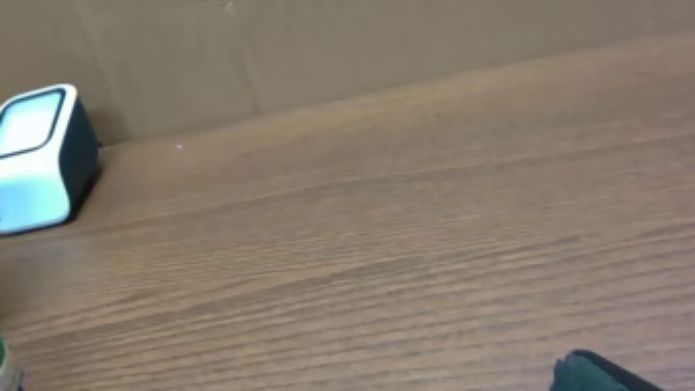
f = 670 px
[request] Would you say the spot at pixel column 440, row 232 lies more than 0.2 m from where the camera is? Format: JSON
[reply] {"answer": true}
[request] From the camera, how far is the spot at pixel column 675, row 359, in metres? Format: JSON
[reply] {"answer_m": 0.314}
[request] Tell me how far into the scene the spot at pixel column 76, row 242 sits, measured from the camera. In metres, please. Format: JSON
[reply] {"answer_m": 0.518}
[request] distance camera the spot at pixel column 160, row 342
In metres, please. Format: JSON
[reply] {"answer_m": 0.392}
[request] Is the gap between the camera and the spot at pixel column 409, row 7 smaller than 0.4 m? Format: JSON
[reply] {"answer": false}
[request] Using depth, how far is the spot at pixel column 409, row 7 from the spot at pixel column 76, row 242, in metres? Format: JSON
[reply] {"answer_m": 0.346}
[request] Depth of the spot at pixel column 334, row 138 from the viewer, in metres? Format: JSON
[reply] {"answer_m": 0.565}
